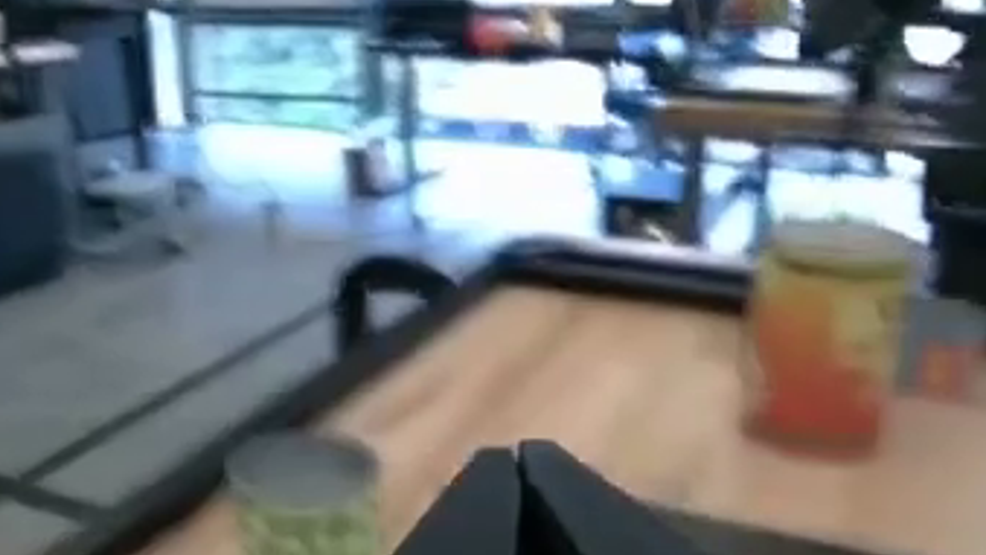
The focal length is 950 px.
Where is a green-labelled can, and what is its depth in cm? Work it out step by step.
Location: (306, 518)
Edge pixels: (240, 538), (375, 517)
Apparent span = √((375 - 240)² + (538 - 517)²) = 137 px
Physical span ≈ 5.7 cm
Depth = focal length × physical span / apparent span = 950 × 5.7 / 137 = 39.5 cm
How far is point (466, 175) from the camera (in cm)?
462.3
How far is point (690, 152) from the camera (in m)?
1.988
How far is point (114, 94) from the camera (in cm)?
427.3
